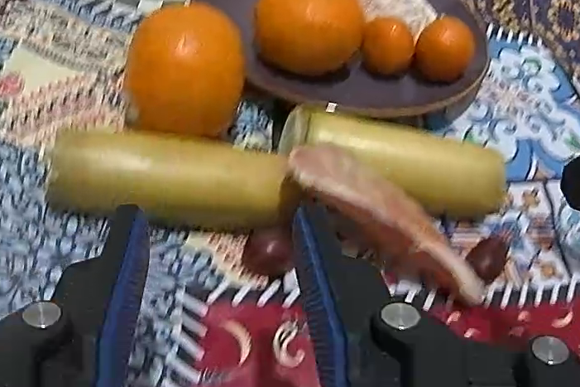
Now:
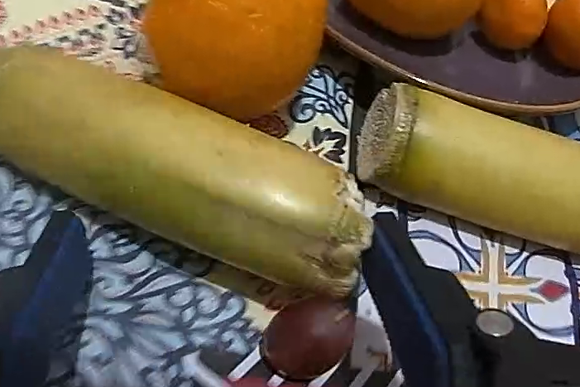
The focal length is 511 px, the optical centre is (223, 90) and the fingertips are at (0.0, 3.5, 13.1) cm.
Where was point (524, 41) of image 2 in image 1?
[398, 66]
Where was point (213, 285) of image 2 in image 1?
[189, 246]
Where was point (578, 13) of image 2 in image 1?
[437, 42]
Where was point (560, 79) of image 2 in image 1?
[432, 89]
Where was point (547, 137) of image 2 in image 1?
[416, 135]
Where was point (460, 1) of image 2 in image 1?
[342, 46]
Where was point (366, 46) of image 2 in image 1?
[277, 85]
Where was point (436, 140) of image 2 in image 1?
[331, 146]
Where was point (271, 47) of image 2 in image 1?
[212, 94]
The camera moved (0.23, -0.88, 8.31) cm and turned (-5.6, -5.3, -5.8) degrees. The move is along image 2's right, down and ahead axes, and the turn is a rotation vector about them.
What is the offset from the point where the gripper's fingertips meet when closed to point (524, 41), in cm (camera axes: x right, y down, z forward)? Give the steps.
Same point in image 1: (398, 66)
Lens distortion: too large to triangulate
Depth ≈ 18.6 cm
Right of the camera ≈ 12.6 cm
Down from the camera ≈ -2.1 cm
From the fingertips = (right, down, depth) - fingertips = (12.6, -2.1, 18.6) - (0.0, 3.5, 13.1) = (12.6, -5.6, 5.5) cm
Would the fingertips close on that exact spot? no
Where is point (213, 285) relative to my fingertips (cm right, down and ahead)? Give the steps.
Same point in image 1: (189, 246)
Lens distortion: small
Without the rotation = (189, 246) rotated by (5.6, 5.3, 5.8) degrees = (224, 191)
Parallax in y = 191 - 285 = -94 px
Pixels from centre = 191 - 90 = 101 px
Depth = (focal length × move down - pixels from centre × move ahead) / parallax = (511 × (-0.88) - 101 × 8.31) / (-94) = (-449.68 - 839.31) / (-94) = -1288.99 / (-94) = 13.7 cm
Right of the camera ≈ -0.3 cm
Down from the camera ≈ 5.5 cm
From the fingertips = (right, down, depth) - fingertips = (-0.3, 5.5, 13.7) - (0.0, 3.5, 13.1) = (-0.3, 2.0, 0.6) cm
Would the fingertips close on that exact spot? no
